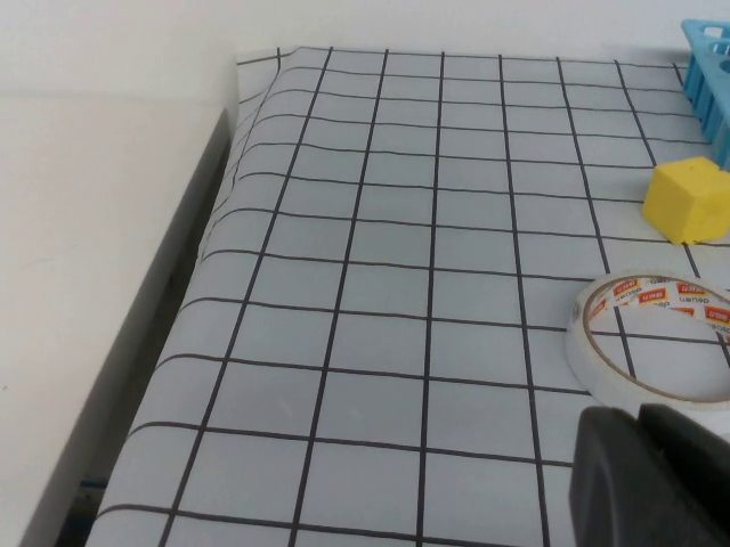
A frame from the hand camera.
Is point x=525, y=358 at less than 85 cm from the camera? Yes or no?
yes
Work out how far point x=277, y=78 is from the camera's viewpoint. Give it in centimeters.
Point x=277, y=78 sits about 61 cm away.
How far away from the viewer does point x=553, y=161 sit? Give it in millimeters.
About 481 mm.
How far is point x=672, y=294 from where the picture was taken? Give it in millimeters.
360 mm.
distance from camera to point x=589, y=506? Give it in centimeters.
Looks like 11 cm.
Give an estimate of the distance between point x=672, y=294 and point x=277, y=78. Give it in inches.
Close to 15 in.
